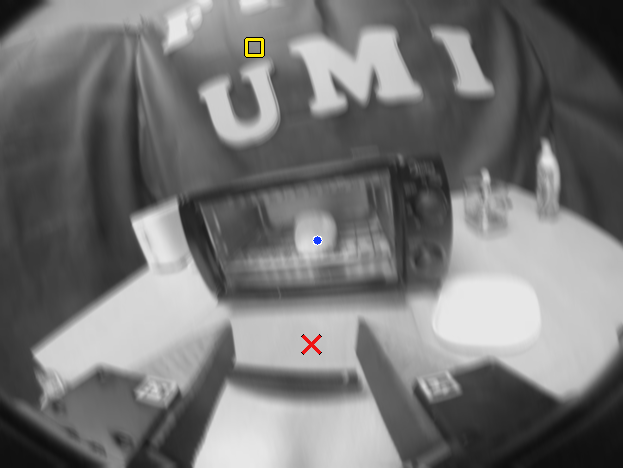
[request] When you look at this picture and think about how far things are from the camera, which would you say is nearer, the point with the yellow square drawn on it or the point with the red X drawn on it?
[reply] point with the red X drawn on it
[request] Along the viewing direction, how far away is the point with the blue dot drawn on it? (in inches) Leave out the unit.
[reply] 12.4
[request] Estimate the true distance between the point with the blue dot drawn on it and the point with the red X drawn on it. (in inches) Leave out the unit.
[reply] 5.8
